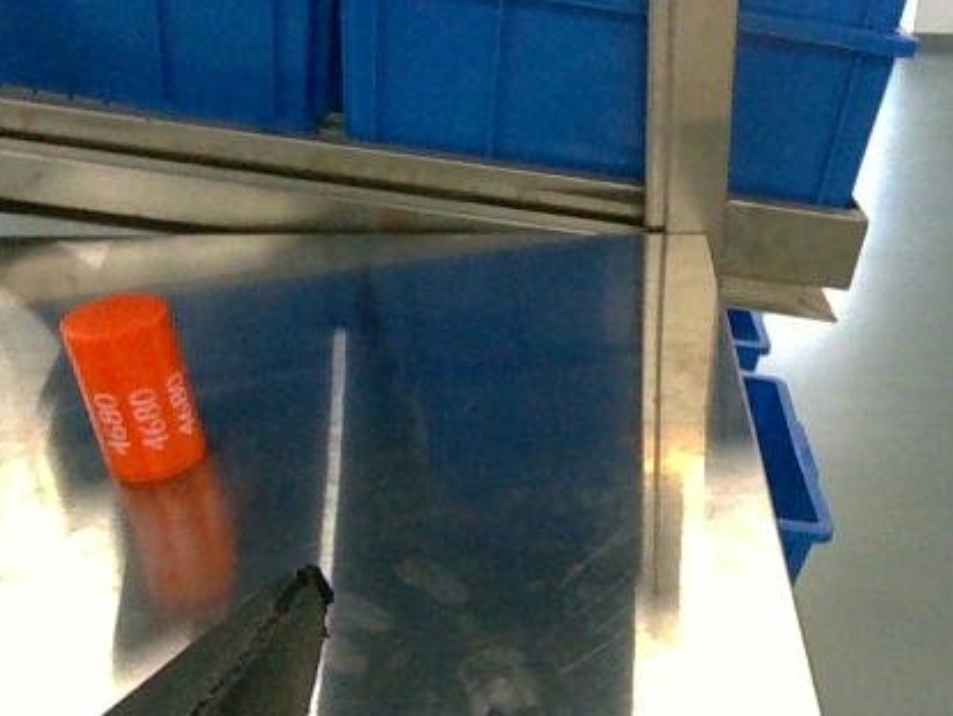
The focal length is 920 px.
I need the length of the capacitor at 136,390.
About 9.2 cm
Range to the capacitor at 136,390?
About 43.3 cm
